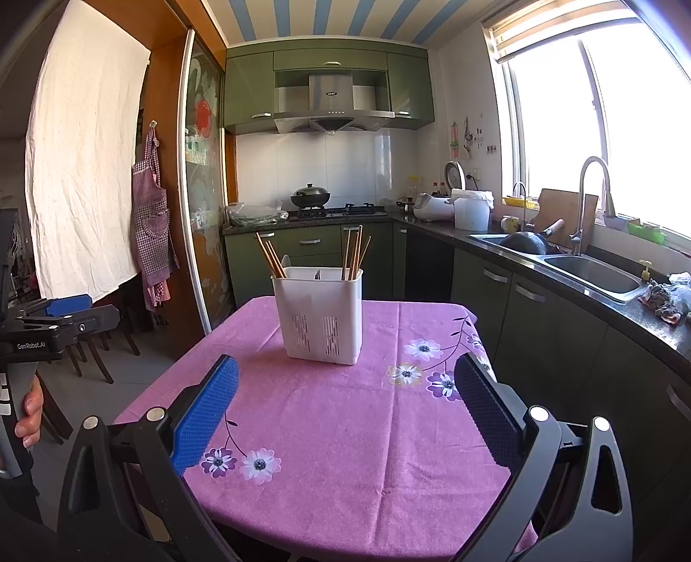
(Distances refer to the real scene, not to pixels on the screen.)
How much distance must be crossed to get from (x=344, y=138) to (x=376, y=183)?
53.5 cm

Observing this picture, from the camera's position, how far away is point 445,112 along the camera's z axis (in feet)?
5.794

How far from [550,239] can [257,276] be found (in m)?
1.917

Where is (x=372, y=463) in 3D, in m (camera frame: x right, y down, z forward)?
(0.035, 0.209, 0.261)

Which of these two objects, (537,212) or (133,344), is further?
(133,344)

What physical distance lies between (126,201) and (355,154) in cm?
193.1

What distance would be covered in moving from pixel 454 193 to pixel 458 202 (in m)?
0.057

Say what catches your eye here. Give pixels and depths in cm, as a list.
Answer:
- white utensil caddy (322, 314): 42.0 cm

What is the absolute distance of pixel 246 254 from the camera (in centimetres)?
188.7

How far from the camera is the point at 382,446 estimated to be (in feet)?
0.934

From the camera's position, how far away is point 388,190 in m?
2.400

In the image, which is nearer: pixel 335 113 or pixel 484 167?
pixel 484 167

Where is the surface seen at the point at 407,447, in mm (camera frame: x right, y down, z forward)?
(80, 200, 279)

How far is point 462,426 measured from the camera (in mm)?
297

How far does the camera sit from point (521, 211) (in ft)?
4.079

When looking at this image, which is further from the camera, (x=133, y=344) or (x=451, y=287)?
(x=133, y=344)

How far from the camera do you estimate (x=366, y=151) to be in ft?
7.426

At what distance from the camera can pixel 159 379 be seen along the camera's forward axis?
15.41 inches
